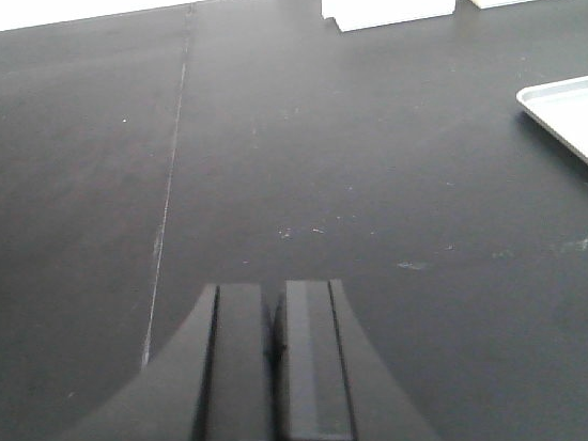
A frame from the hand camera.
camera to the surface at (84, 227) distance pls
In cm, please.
36.3
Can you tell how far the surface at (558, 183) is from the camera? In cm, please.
34.6
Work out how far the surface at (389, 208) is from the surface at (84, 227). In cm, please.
20.8
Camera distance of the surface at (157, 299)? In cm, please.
30.5
